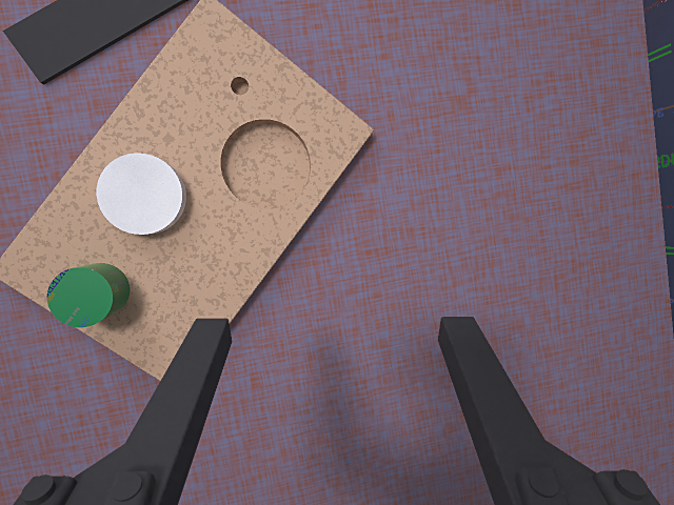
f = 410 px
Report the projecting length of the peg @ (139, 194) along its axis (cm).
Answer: 0.9
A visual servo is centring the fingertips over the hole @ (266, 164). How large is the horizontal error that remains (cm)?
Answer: 6.6
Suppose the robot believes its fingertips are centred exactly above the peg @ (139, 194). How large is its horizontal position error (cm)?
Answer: 9.4
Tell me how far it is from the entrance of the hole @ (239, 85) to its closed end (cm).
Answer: 0.8
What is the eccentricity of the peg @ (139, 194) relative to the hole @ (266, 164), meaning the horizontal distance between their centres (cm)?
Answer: 6.4
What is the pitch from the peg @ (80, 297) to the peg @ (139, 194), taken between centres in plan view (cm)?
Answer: 5.4
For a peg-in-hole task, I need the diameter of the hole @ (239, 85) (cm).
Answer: 0.9
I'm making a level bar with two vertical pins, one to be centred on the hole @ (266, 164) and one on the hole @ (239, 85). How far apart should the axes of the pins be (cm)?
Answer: 4.2
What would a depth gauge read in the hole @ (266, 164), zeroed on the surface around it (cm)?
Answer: 0.8
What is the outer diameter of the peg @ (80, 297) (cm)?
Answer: 2.8
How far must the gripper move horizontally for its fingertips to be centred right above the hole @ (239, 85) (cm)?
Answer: 10.8
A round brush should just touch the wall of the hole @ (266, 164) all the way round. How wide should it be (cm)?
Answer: 4.8
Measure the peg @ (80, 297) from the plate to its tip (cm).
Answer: 2.3
